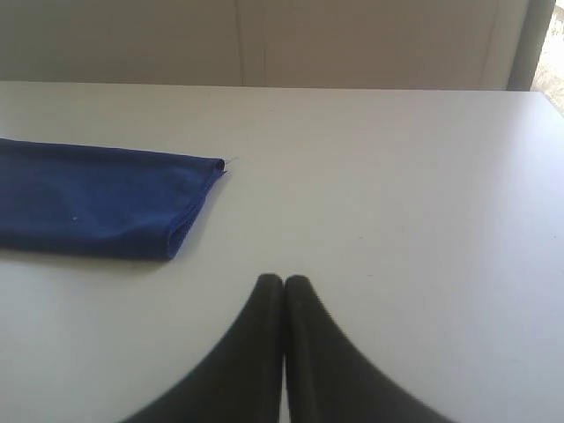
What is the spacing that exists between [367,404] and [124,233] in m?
0.351

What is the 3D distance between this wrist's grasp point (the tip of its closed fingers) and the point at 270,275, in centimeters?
23.8

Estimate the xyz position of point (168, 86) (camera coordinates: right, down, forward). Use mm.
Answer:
(-193, -183, 751)

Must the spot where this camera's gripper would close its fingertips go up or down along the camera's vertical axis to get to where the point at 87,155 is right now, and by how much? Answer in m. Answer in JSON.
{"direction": "up", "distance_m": 0.077}

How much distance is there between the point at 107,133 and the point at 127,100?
12.0cm

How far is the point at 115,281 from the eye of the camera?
0.359 metres

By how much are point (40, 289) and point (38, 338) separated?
0.053m

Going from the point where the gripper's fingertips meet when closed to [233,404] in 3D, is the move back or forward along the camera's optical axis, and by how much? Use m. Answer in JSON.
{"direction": "back", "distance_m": 0.058}

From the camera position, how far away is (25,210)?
434 mm

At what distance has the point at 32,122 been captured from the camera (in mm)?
639

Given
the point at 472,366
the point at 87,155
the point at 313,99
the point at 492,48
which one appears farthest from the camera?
the point at 492,48

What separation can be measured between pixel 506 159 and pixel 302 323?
48.8 centimetres

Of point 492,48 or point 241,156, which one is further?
point 492,48

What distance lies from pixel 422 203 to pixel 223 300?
0.223 m

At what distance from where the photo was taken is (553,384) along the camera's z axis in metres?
0.270

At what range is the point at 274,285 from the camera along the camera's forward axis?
0.110 metres

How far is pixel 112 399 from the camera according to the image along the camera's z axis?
10.73 inches

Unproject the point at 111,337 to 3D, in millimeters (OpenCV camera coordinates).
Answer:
(-121, 103, 312)

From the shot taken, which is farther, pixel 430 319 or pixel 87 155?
pixel 87 155

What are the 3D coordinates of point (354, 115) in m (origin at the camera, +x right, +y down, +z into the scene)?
(0.106, -0.112, 0.623)

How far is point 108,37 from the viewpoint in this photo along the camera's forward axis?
31.94 inches

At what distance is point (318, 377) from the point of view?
0.071 m

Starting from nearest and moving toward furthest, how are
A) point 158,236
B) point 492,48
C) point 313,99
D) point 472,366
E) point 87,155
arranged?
point 472,366 < point 158,236 < point 87,155 < point 313,99 < point 492,48

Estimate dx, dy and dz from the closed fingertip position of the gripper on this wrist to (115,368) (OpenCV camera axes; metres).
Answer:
(-0.111, 0.083, 0.170)

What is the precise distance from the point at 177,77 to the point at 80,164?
0.409 m

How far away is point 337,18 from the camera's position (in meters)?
0.794

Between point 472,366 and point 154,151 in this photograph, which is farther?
point 154,151
